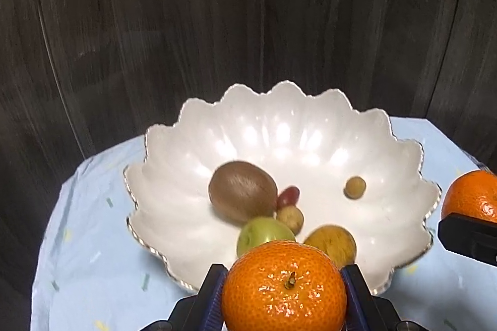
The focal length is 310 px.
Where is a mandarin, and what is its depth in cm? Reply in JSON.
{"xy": [282, 296], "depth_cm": 9.0}
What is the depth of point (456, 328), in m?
0.222
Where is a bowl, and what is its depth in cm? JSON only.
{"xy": [310, 142], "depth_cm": 36.5}
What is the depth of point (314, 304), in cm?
9.1
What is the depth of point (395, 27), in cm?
42.6
